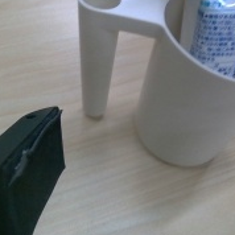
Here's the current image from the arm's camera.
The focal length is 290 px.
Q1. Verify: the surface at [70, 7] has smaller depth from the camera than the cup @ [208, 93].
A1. no

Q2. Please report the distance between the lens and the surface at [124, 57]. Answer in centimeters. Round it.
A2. Maybe 26 cm.

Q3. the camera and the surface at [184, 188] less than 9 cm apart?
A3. no

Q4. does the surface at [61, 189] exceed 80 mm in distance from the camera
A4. yes

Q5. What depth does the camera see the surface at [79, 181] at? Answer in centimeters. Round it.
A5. The surface at [79, 181] sits about 19 cm away.

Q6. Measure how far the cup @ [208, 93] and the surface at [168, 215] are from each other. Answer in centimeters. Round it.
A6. approx 9 cm

